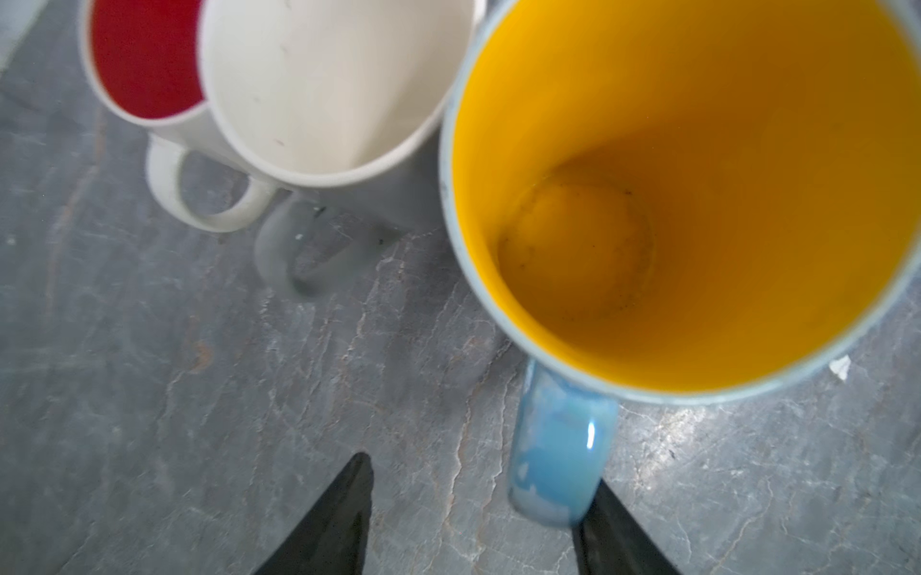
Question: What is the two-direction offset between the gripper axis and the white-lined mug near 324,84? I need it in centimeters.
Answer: Left by 5.0 centimeters, up by 9.6 centimeters

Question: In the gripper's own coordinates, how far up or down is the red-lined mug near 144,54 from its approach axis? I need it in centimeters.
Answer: Up by 10.7 centimeters

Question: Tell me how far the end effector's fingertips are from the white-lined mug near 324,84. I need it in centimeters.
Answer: 12.9 centimeters

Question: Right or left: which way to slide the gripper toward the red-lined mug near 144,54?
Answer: Left

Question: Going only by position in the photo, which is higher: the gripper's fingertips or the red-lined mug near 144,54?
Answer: The red-lined mug near 144,54

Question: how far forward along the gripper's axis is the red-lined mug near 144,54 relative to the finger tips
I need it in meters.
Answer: 0.097 meters

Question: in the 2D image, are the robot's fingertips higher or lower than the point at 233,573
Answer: Higher

